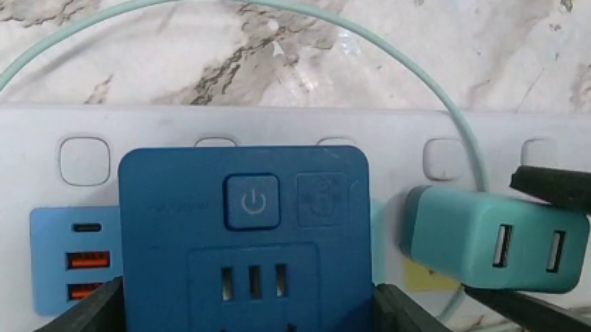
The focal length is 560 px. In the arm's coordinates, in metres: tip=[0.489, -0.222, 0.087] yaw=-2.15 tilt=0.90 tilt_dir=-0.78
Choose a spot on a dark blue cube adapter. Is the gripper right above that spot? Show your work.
Dark blue cube adapter: at (248, 247)
Going straight down, the gripper lands at: (253, 297)
Offset right in the image ≈ -0.006 m
Offset up in the image ≈ 0.014 m
Image right, in the arm's axes = (cos(yaw), sin(yaw)) = (cos(-2.15), sin(-2.15)) = (-0.547, -0.837)
Image up, in the arm's axes = (-sin(yaw), cos(yaw)) = (0.837, -0.547)
Move = offset right * image right + offset up * image up = -0.006 * (-0.547, -0.837) + 0.014 * (0.837, -0.547) = (0.015, -0.003) m
Target = tip + move = (0.489, -0.222) + (0.015, -0.003) = (0.504, -0.225) m
Length of the move = sqrt(0.015^2 + (-0.003)^2) = 0.015 m
Lined up (within 0.02 m)? 0.015 < 0.02, so yes
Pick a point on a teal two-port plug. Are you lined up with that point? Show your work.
Teal two-port plug: at (487, 240)
Going straight down, the gripper lands at: (253, 297)
Offset right in the image ≈ 0.064 m
Offset up in the image ≈ 0.014 m
Image right, in the arm's axes = (cos(yaw), sin(yaw)) = (cos(-2.15), sin(-2.15)) = (-0.547, -0.837)
Image up, in the arm's axes = (-sin(yaw), cos(yaw)) = (0.837, -0.547)
Move = offset right * image right + offset up * image up = 0.064 * (-0.547, -0.837) + 0.014 * (0.837, -0.547) = (-0.023, -0.061) m
Target = tip + move = (0.489, -0.222) + (-0.023, -0.061) = (0.466, -0.283) m
Length of the move = sqrt((-0.023)^2 + (-0.061)^2) = 0.065 m
Lined up (within 0.02 m)? 0.065 >= 0.02, so no
